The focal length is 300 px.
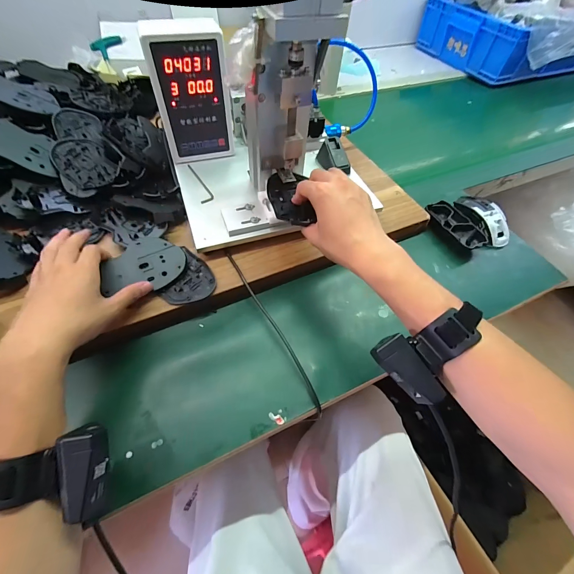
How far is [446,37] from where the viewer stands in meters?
1.007

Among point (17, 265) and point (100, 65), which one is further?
point (100, 65)

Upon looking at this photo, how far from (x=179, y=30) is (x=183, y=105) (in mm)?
89

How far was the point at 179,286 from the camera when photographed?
1.304 ft

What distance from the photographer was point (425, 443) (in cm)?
80.8

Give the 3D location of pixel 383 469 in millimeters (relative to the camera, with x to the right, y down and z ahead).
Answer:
(145, 275, 446)

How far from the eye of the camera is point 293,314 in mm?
461

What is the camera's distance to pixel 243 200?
471 mm

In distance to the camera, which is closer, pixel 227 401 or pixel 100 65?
pixel 227 401

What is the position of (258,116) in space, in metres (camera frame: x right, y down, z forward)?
(-0.036, -0.216, 0.373)

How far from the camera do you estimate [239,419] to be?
1.129 ft

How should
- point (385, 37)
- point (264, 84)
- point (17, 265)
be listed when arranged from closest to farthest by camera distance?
point (264, 84) → point (17, 265) → point (385, 37)

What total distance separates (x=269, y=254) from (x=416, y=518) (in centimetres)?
41.9

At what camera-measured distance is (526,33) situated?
0.828 meters

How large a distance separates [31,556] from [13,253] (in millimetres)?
351

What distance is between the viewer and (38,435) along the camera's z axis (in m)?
0.244

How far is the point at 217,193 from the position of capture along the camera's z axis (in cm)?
48.5

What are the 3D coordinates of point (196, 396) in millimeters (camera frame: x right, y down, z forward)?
(-108, 131, 353)

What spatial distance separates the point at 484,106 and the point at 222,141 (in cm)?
101.8

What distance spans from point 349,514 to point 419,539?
9.3cm

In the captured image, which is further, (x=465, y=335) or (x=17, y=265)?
(x=17, y=265)

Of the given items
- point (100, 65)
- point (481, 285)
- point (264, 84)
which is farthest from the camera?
point (100, 65)

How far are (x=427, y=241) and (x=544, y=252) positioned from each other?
0.719 m
